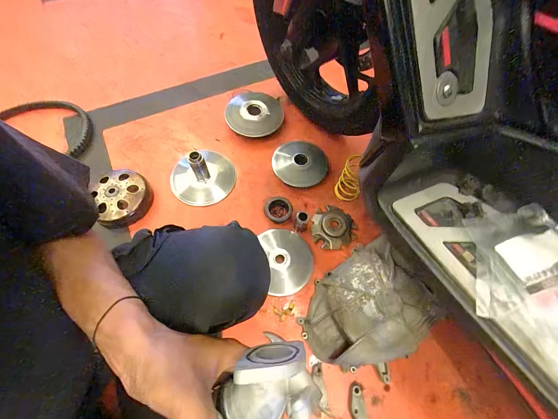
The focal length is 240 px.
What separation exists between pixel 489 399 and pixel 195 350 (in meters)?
0.62

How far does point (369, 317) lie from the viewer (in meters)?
0.47

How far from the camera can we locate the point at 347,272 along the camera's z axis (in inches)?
21.17

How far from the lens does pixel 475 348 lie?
508mm

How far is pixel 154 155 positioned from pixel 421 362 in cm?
85.8

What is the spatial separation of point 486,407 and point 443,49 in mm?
652

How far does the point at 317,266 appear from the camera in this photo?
59.2cm

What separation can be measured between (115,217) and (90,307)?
0.47 m

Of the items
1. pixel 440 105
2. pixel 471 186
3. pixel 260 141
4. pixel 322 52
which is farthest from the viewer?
pixel 260 141

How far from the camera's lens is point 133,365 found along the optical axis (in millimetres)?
180

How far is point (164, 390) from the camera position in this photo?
0.17 m

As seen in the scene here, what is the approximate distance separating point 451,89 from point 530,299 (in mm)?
199

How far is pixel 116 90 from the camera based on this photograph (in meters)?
0.85

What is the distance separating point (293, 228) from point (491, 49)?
1.614ft

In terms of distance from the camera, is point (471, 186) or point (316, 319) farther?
point (316, 319)

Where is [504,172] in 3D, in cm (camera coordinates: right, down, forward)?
(24.8, -4.1, 26.9)

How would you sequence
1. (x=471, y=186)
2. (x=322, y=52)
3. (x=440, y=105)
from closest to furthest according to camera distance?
1. (x=440, y=105)
2. (x=471, y=186)
3. (x=322, y=52)

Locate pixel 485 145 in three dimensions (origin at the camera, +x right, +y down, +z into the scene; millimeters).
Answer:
(217, -67, 256)

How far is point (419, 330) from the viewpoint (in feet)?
1.59

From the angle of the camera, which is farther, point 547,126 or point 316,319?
point 316,319

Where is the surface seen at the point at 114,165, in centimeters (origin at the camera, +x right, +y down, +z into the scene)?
(-49.5, -13.3, 73.5)

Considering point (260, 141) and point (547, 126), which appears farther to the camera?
point (260, 141)

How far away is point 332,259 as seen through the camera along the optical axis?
0.60 meters
